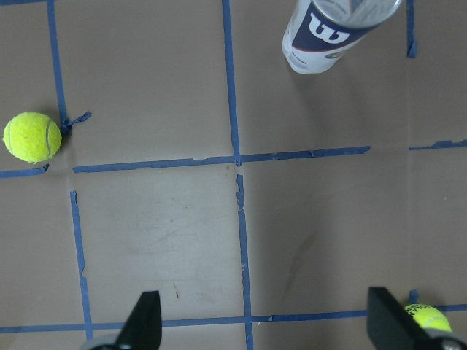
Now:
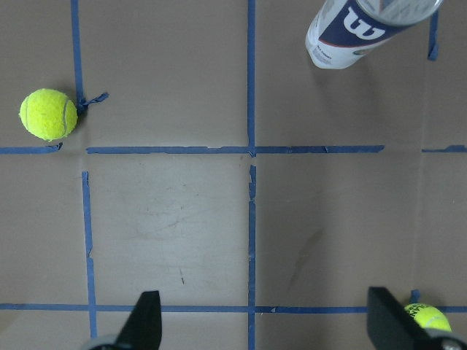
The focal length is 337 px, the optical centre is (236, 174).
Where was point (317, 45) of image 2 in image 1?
[292, 51]
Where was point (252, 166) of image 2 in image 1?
[238, 175]
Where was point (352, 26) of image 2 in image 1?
[317, 31]
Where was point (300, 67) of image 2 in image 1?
[280, 73]
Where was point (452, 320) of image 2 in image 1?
[451, 320]
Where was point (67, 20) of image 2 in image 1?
[46, 43]
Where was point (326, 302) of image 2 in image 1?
[323, 308]
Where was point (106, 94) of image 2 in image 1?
[89, 113]
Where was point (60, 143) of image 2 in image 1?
[47, 164]
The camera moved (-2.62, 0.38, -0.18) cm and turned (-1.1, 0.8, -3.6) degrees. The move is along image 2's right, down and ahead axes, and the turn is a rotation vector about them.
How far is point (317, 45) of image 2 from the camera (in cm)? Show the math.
In image 1: (292, 51)
Lens distortion: small
With the camera's turn undone = (292, 51) rotated by (1.1, -0.8, 3.6) degrees = (295, 48)
Disparity in x = 295 - 317 = -22 px
Pixels from centre = 295 - 236 = 59 px
Depth = (focal length * move right - pixels from centre * move ahead) / disparity = (337 * (-2.62) - 59 * (-0.18)) / (-22) = (-882.94 - (-10.62)) / (-22) = -872.32 / (-22) = 39.7 cm
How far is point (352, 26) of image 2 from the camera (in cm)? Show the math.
In image 1: (317, 31)
Lens distortion: small
With the camera's turn undone = (317, 31) rotated by (1.1, -0.8, 3.6) degrees = (322, 29)
Disparity in x = 322 - 352 = -30 px
Pixels from centre = 322 - 236 = 86 px
Depth = (focal length * move right - pixels from centre * move ahead) / disparity = (337 * (-2.62) - 86 * (-0.18)) / (-30) = (-882.94 - (-15.48)) / (-30) = -867.46 / (-30) = 28.9 cm
